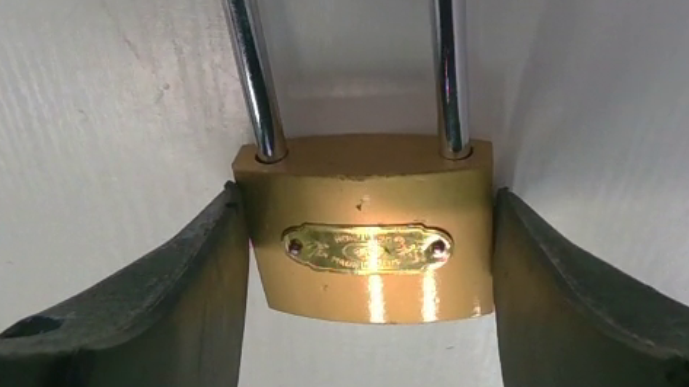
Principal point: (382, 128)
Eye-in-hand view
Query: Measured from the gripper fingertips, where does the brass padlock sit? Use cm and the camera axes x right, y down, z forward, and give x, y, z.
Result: [-0.2, -0.1, -1.6]
